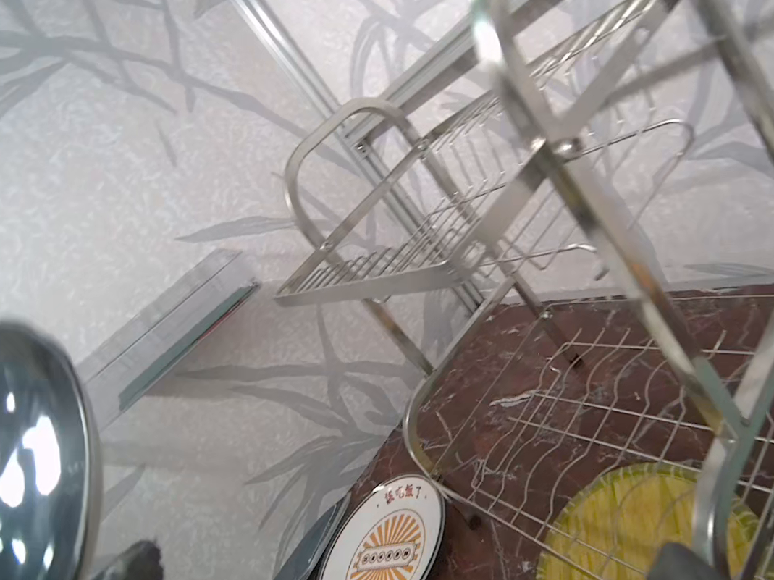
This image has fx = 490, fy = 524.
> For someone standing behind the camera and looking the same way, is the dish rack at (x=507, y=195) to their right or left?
Right
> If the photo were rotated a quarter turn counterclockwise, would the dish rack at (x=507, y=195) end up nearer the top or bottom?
Top
